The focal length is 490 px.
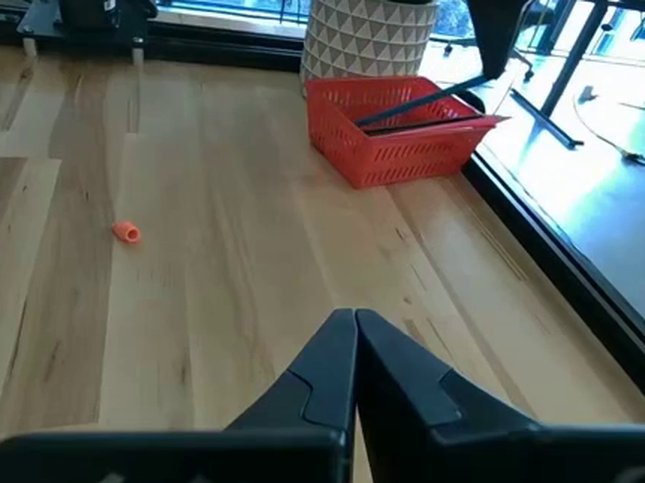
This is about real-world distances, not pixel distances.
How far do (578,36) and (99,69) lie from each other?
3.082 metres

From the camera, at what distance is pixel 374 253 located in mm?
363

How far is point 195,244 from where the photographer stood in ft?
1.084

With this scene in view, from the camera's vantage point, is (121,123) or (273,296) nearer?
(273,296)

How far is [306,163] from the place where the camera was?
1.448ft

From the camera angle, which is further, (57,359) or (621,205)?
(621,205)

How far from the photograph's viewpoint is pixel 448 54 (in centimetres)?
353.9

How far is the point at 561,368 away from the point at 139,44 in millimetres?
504

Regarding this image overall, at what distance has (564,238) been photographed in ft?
1.301

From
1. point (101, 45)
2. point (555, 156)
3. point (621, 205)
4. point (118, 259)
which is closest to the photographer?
point (118, 259)

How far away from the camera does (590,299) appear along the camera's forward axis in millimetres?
349

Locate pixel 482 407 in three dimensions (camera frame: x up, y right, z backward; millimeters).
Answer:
(-22, 21, -64)

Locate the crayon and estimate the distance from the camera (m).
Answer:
(127, 231), 0.321 m

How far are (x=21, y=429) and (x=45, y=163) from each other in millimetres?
223

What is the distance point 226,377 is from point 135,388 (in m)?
0.046

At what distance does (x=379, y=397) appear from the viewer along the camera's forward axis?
0.263 ft

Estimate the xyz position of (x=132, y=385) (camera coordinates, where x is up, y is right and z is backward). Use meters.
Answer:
(-0.072, -0.095, -0.241)

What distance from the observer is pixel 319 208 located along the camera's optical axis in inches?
15.43
